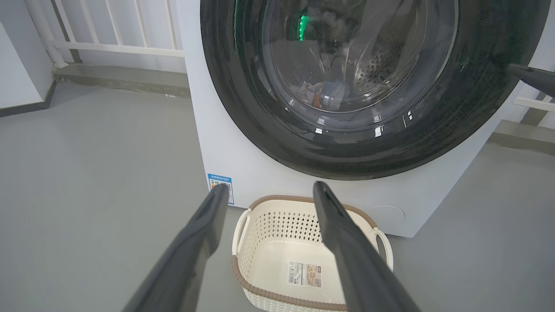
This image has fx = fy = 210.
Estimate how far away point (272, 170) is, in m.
0.51
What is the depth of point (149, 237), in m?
0.55
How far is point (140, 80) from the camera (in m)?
1.18
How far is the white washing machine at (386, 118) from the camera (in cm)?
39.7
